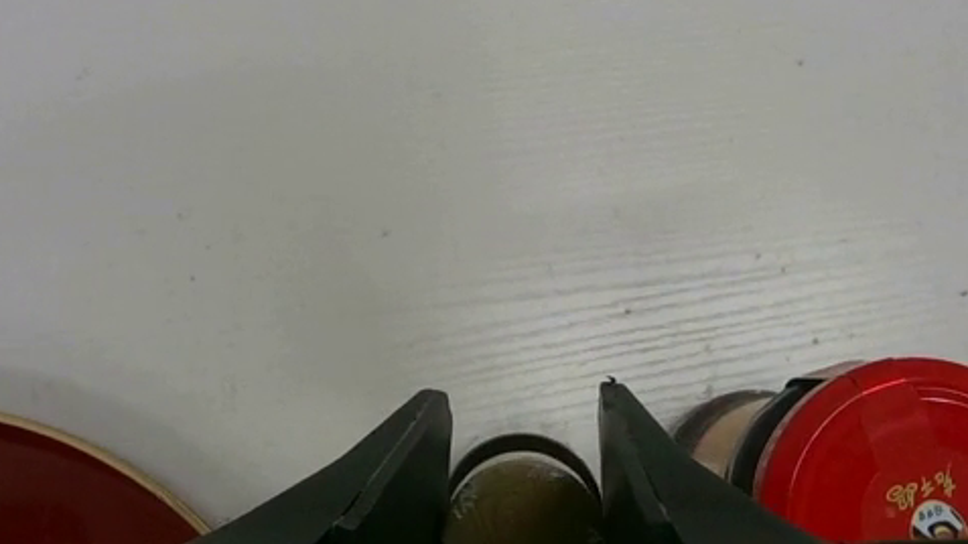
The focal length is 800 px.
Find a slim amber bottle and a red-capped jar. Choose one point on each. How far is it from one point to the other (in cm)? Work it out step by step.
Slim amber bottle: pixel (522, 534), depth ≈ 12.5 cm
Red-capped jar: pixel (922, 449), depth ≈ 15.5 cm
Gap across the image ≈ 7.7 cm
Depth gap = 15.5 - 12.5 = 3.0 cm
Distance = sqrt(gap across the image^2 + depth gap^2) = sqrt(7.7^2 + 3.0^2) = 8.3 cm
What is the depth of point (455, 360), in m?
0.288
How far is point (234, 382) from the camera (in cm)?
28.3
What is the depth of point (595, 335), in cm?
29.1
